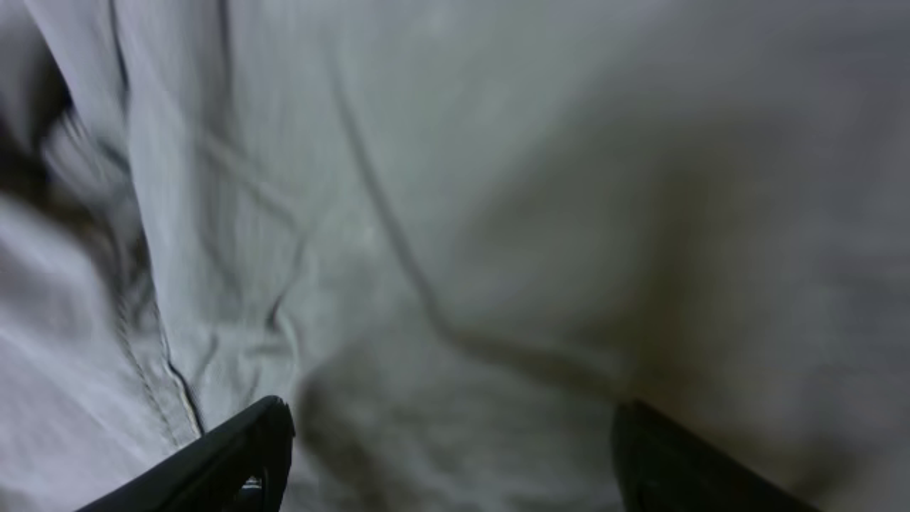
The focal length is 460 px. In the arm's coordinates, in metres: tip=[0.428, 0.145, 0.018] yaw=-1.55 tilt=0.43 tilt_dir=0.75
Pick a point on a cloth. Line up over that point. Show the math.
Cloth: at (501, 214)
Where the gripper would land: (479, 378)
Gap right in the image ≈ 0.004 m
Gap up in the image ≈ 0.043 m
Image right, in the arm's axes = (cos(yaw), sin(yaw)) = (cos(-1.55), sin(-1.55)) = (0.021, -1.000)
Image up, in the arm's axes = (-sin(yaw), cos(yaw)) = (1.000, 0.021)
Move = gap right × image right + gap up × image up = 0.004 × (0.021, -1.000) + 0.043 × (1.000, 0.021) = (0.043, -0.003) m
Goal = tip + move = (0.428, 0.145) + (0.043, -0.003) = (0.471, 0.142) m
Distance to move = √(0.043² + (-0.003)²) = 0.043 m
Lined up to begin with (within 0.02 m)? 0.043 ≥ 0.02, so no
